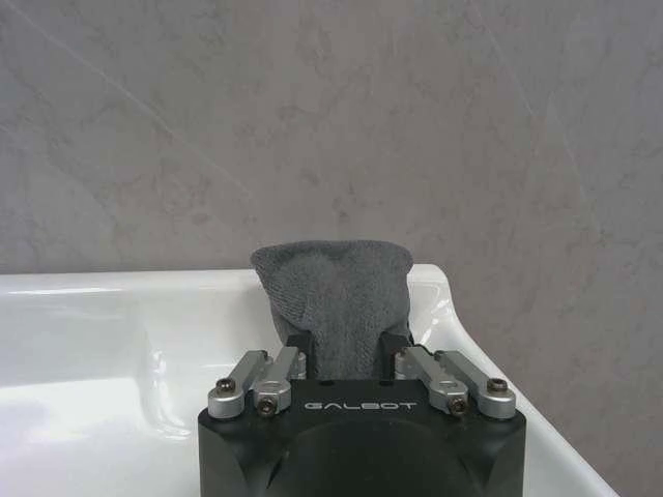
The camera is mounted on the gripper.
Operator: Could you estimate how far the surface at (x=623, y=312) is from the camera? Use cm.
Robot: The depth is 42.7 centimeters.
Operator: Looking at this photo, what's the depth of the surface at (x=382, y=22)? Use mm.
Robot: 246 millimeters.
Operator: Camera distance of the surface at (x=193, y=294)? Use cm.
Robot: Its depth is about 26.3 centimeters.
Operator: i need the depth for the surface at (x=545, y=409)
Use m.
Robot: It's roughly 0.471 meters from the lens.
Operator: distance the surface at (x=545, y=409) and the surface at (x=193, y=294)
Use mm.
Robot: About 437 millimeters.
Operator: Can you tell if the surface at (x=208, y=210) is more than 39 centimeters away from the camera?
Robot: No
